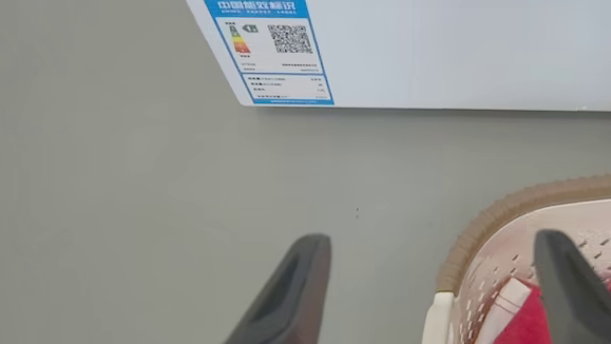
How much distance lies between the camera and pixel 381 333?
32.3cm

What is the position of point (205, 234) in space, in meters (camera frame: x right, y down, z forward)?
(-0.066, 0.044, 0.378)

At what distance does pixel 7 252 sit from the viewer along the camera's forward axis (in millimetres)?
397

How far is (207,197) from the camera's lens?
390 millimetres

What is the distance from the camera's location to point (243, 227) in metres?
0.38

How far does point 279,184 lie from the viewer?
384 millimetres

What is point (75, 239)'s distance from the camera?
1.291ft

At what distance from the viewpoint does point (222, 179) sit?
0.39m

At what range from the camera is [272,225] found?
0.37 metres

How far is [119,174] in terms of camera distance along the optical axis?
409mm
